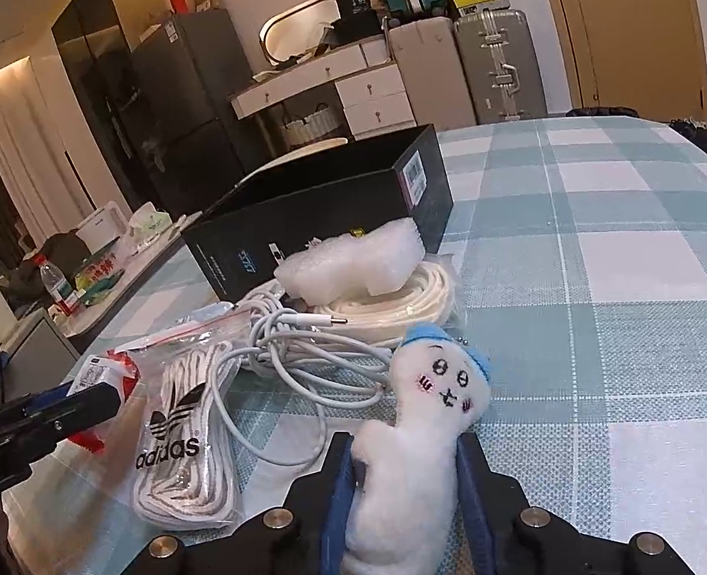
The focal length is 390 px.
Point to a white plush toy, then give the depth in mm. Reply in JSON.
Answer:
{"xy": [418, 468], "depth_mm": 96}

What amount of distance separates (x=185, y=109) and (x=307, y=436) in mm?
2556

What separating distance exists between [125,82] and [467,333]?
3.073 m

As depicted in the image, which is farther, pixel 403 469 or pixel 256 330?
pixel 256 330

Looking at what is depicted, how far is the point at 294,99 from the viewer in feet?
7.539

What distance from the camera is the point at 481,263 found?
233mm

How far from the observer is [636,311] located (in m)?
0.154

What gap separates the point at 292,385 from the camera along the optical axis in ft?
0.518

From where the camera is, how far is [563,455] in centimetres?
11.5

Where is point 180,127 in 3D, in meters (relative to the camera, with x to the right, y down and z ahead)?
(-1.156, -1.085, 2.238)

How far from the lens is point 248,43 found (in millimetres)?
2234

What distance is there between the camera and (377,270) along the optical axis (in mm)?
185

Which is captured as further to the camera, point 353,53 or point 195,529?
point 353,53

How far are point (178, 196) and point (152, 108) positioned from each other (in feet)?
2.334

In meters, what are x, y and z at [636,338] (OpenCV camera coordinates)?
(0.128, 0.019, 0.142)

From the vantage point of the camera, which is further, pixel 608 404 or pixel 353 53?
pixel 353 53

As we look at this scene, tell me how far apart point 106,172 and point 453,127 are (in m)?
2.730

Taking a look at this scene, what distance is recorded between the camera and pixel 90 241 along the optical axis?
48.78 inches
